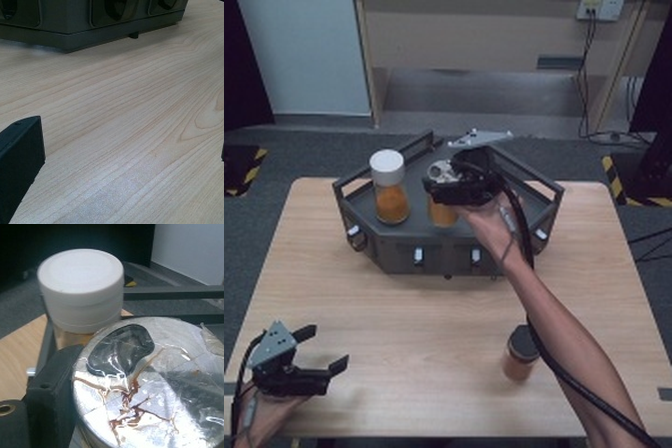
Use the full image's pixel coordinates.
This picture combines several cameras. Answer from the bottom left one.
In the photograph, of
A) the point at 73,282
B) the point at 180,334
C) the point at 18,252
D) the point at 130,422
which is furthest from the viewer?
the point at 18,252

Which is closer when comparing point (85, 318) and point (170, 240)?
point (85, 318)

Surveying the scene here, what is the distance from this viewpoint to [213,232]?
1.482 metres

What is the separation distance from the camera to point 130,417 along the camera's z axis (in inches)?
2.55

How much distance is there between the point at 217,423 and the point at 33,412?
5.1cm

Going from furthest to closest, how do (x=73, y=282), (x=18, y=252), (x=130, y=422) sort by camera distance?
1. (x=18, y=252)
2. (x=73, y=282)
3. (x=130, y=422)

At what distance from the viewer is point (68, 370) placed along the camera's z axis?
0.080 m

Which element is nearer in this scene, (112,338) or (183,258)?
(112,338)

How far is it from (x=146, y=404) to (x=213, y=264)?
5.685ft

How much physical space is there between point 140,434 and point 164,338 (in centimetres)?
3.4

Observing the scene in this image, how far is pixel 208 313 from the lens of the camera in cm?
31.9

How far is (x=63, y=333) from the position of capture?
0.181 meters

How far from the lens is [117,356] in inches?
3.12

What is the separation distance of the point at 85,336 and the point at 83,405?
11.0cm

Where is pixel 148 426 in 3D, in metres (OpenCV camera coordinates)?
(0.010, 0.024, 0.063)

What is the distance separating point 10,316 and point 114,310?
4.932ft

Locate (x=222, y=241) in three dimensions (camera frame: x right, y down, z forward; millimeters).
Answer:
(674, -576, 1471)

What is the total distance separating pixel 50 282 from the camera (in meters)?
0.161

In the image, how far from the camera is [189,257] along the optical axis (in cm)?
169.5

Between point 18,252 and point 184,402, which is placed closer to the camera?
point 184,402

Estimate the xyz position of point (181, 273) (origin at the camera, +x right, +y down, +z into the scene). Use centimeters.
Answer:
(52.1, -46.7, 181.8)

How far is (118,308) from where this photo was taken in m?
0.175

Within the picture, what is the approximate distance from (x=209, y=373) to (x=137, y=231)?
1.783 meters
